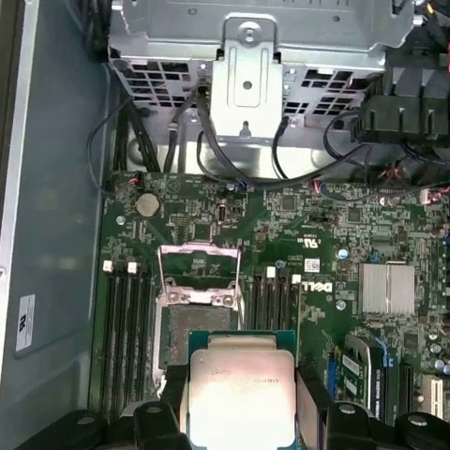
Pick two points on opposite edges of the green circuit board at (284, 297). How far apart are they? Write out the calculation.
True size ≈ 30.0 cm
Edges: (96, 290), (443, 303)
Size in the image = √((443 − 96)² + (303 − 290)²) = 347 px
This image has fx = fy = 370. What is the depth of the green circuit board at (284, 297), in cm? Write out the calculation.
Distance = focal length × true size ÷ size in the image = 370 × 30.0 ÷ 347 = 32.0 cm
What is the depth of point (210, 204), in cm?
32.8
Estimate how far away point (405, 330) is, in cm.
31.7
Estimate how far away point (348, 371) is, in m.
0.28
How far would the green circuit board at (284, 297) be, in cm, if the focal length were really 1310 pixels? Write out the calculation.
Distance = focal length × true size ÷ size in the image = 1310 × 30.0 ÷ 347 = 113.3 cm
